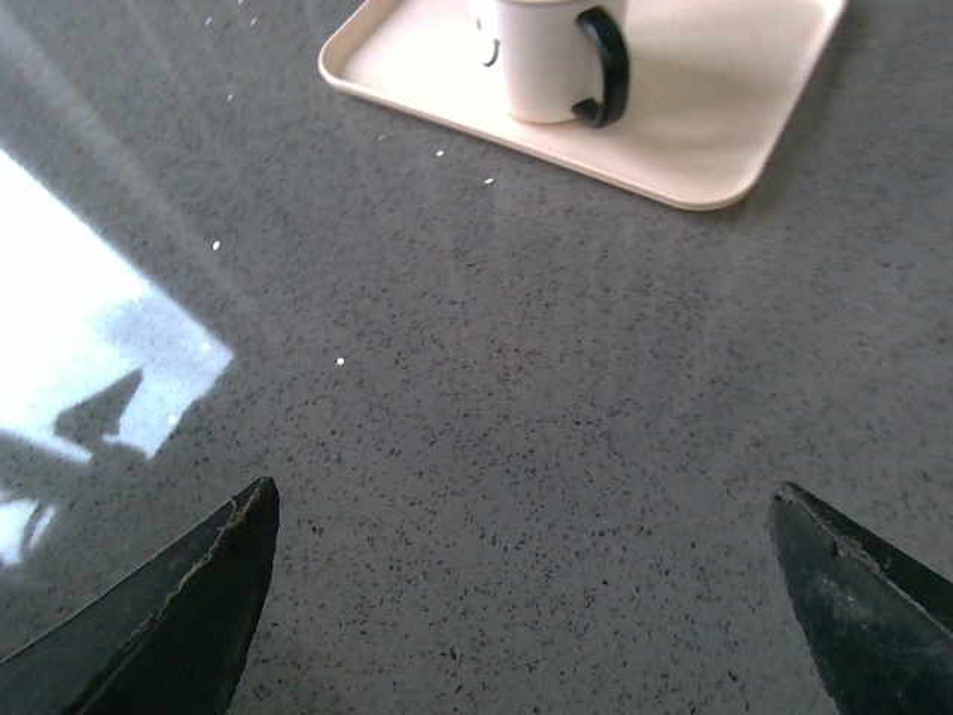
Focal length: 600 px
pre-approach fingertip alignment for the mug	right: 3.0 cm and up: 5.7 cm
